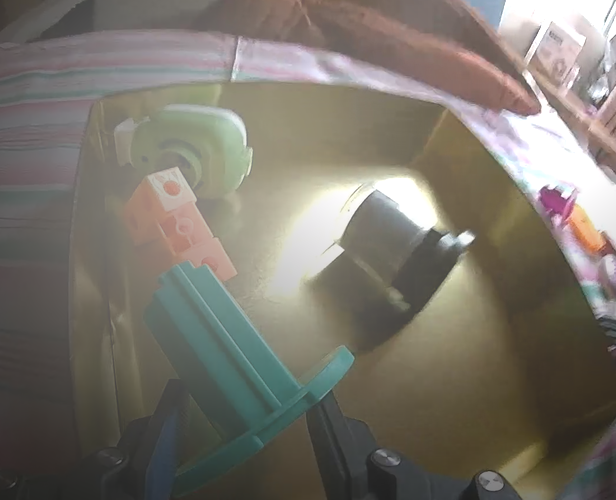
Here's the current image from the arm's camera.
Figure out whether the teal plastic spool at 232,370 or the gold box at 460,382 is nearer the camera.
teal plastic spool
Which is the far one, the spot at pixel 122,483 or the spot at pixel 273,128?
spot at pixel 273,128
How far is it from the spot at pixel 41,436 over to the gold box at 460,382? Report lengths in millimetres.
225
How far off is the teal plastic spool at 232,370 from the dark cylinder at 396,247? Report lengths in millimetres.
116
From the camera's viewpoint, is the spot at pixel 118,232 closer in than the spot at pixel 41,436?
no
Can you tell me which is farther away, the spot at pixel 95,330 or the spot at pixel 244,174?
spot at pixel 244,174
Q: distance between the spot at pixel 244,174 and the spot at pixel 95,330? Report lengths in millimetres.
118
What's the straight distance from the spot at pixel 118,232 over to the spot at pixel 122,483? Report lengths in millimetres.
155
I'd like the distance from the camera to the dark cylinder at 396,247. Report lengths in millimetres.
186
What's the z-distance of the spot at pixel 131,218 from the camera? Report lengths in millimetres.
162
